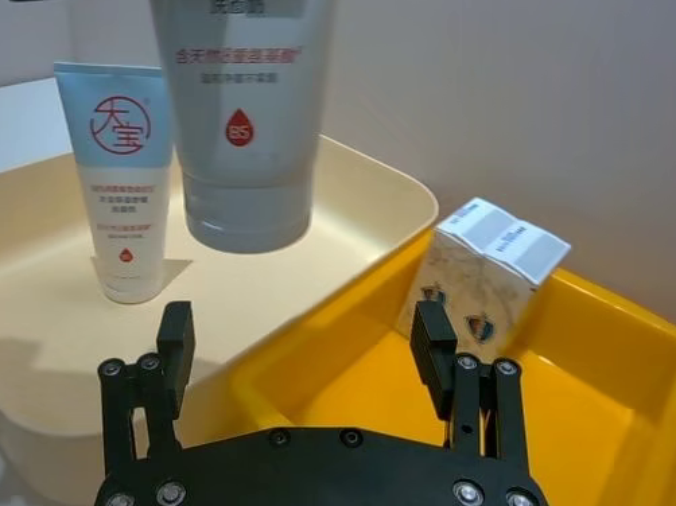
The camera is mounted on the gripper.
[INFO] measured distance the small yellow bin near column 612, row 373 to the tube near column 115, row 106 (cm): 37.5
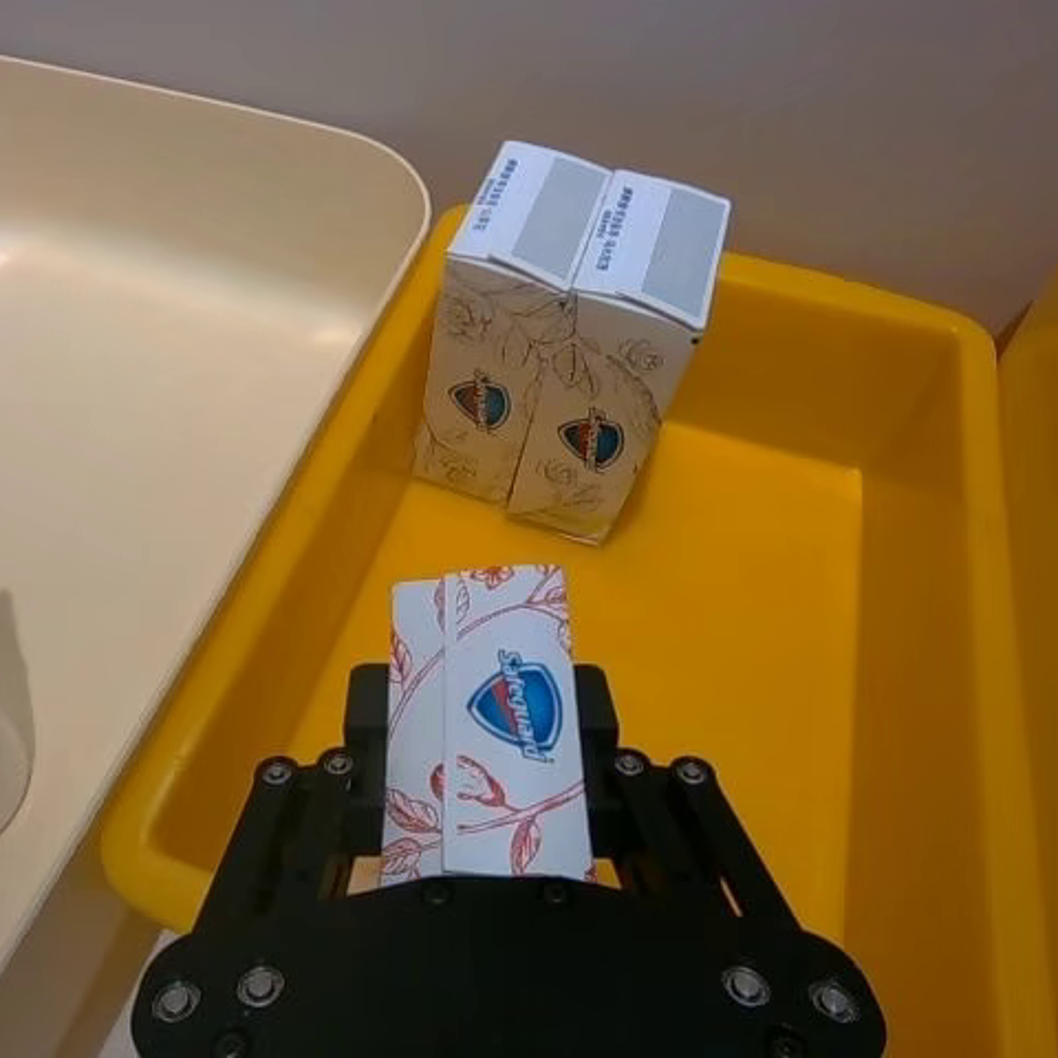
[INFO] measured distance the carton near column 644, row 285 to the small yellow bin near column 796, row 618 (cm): 13.0
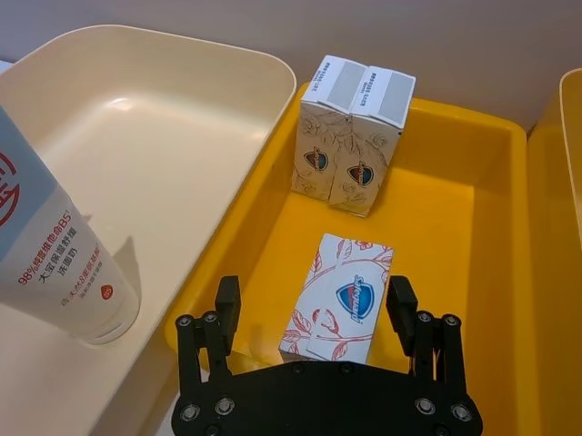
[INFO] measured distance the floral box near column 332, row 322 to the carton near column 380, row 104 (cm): 15.0
